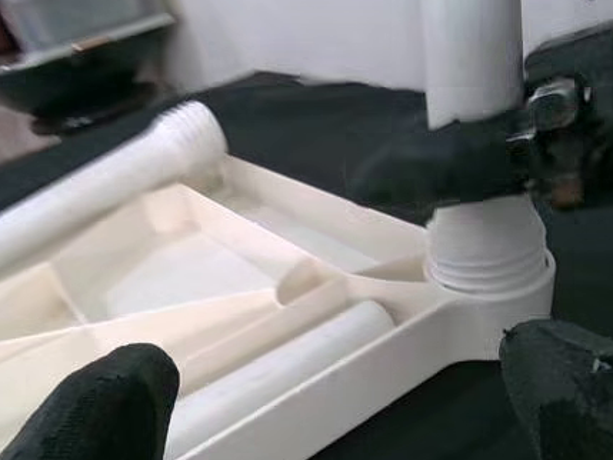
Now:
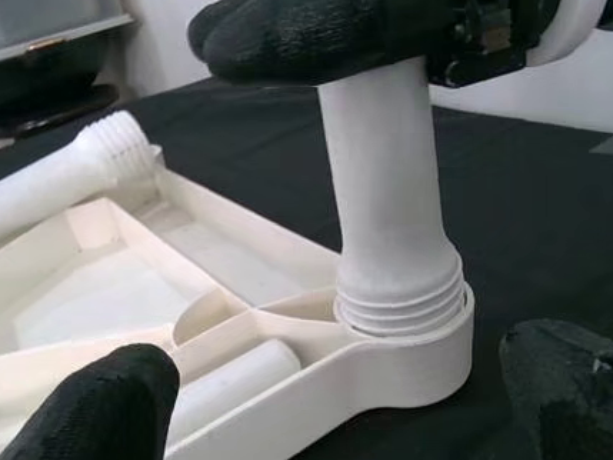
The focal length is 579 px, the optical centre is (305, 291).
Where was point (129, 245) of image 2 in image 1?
[202, 227]
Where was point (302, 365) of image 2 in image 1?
[396, 321]
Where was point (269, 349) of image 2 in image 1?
[366, 307]
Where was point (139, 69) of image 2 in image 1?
[179, 67]
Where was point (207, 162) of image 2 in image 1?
[263, 152]
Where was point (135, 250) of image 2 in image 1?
[209, 232]
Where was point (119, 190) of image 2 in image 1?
[189, 177]
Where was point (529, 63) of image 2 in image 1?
moved
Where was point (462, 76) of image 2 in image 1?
moved
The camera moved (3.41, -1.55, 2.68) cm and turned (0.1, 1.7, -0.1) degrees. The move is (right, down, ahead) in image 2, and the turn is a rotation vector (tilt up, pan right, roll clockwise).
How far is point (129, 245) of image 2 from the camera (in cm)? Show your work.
Same point in image 1: (202, 227)
Lens distortion: small
Corrected for the turn = (202, 227) rotated by (-0.1, -1.7, 0.1) degrees = (184, 227)
Shift in x = 184 − 129 = 55 px
Pixels from centre = 184 − 305 = -121 px
Depth = (focal length × move right − pixels from centre × move ahead) ÷ shift = (579 × 3.41 − (-121) × 2.68) ÷ 55 = (1974.39 − (-324.28)) ÷ 55 = 2298.67 ÷ 55 = 41.8 cm
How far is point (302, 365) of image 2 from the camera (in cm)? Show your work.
Same point in image 1: (396, 321)
Lens distortion: small
Corrected for the turn = (396, 321) rotated by (-0.1, -1.7, 0.1) degrees = (378, 322)
Shift in x = 378 − 302 = 76 px
Pixels from centre = 378 − 305 = 73 px
Depth = (focal length × move right − pixels from centre × move ahead) ÷ shift = (579 × 3.41 − 73 × 2.68) ÷ 76 = (1974.39 − 195.64) ÷ 76 = 1778.75 ÷ 76 = 23.4 cm
